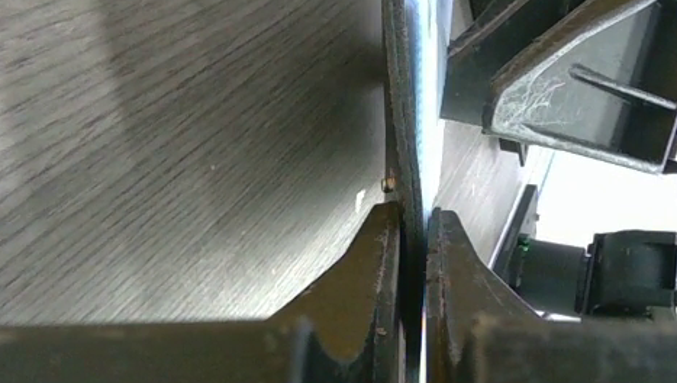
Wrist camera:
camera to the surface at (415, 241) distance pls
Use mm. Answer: 123
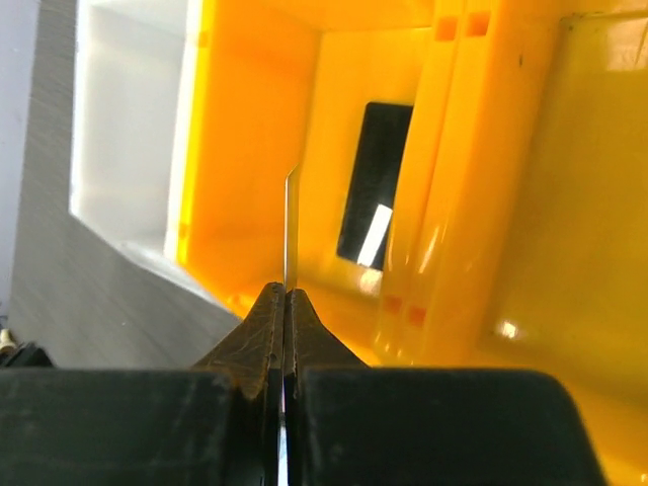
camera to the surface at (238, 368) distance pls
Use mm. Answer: 76
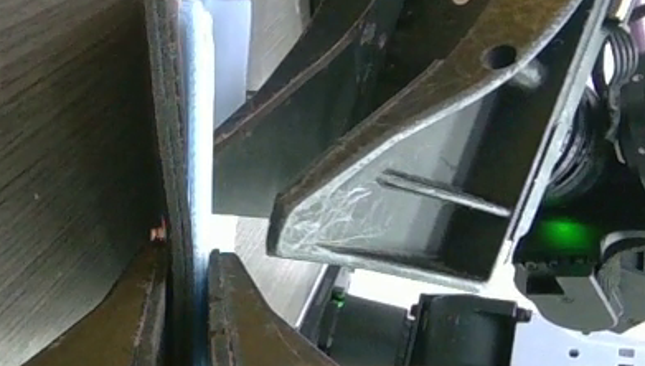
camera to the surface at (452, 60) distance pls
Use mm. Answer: 188
